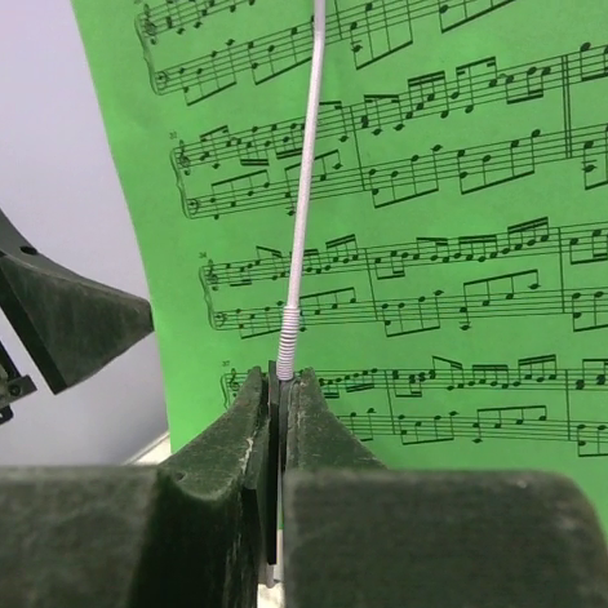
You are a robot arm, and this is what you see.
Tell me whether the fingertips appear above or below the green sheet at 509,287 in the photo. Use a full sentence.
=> In the photo, the fingertips are below the green sheet at 509,287.
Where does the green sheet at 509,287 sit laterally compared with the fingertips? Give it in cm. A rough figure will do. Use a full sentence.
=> Centering the tool tip on the green sheet at 509,287 calls for a sideways translation of 6 centimeters right.
